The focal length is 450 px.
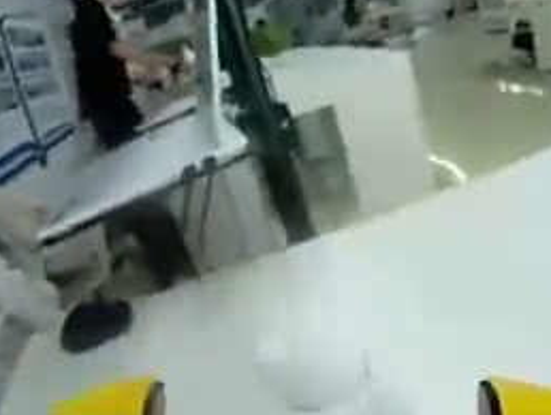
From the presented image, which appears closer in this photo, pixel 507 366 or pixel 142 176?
pixel 507 366

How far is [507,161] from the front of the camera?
2304 mm

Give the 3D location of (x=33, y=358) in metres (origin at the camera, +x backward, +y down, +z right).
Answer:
(-0.498, 0.196, -0.314)

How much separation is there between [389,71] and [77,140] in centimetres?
333.2

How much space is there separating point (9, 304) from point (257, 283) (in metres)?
0.636

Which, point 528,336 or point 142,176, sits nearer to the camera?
point 528,336

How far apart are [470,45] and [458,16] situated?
42.7 centimetres

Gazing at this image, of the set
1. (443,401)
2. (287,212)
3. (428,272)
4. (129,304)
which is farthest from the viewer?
(287,212)

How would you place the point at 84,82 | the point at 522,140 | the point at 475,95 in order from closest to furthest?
the point at 84,82 → the point at 522,140 → the point at 475,95

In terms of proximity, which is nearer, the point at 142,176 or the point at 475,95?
the point at 142,176

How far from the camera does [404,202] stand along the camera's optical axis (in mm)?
2103

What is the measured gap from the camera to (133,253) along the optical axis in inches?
74.92

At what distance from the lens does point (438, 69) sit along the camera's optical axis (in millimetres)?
4371

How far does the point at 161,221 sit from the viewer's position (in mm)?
1961

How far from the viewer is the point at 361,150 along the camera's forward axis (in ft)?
6.490

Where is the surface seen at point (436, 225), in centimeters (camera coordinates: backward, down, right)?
(-49.8, 2.2, 18.5)

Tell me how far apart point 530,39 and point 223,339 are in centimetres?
444.6

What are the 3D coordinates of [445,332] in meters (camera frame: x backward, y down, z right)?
(-0.344, 0.105, 0.138)

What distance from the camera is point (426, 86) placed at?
4367 millimetres

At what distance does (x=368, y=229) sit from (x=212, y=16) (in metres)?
0.310

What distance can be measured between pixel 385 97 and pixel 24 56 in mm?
3106

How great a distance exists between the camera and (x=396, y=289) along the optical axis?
0.419 metres

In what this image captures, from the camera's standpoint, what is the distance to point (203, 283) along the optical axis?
55.2cm
